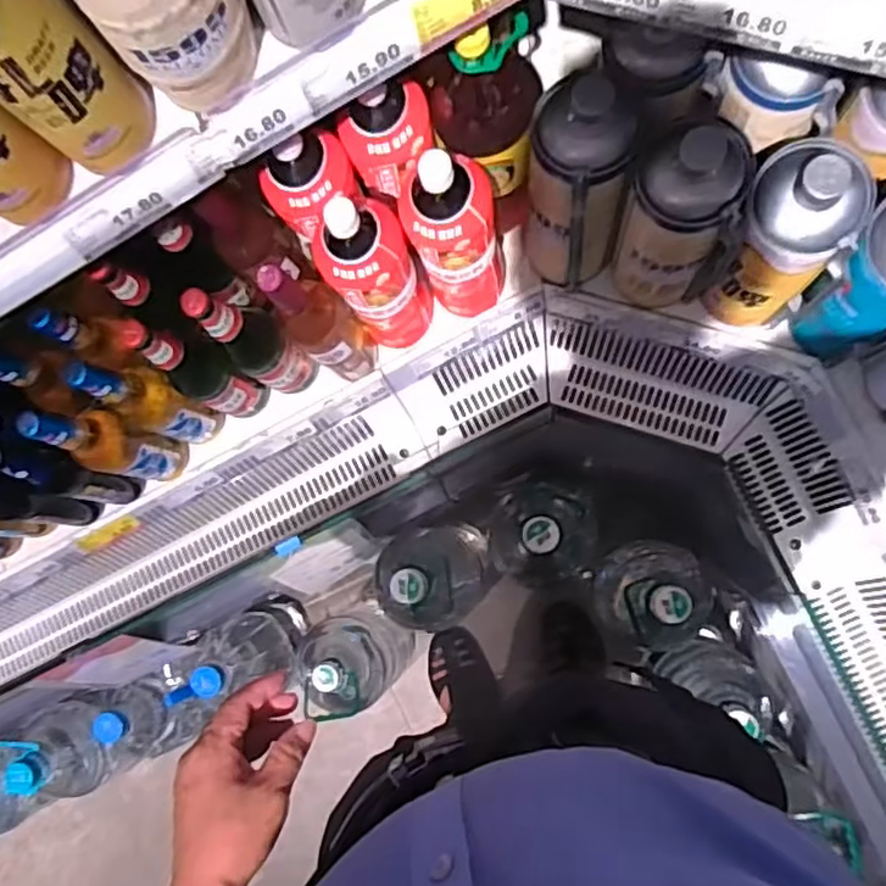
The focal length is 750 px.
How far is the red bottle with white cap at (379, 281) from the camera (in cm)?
82.9
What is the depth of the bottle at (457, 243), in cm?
81.1
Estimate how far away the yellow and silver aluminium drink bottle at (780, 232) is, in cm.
77.3
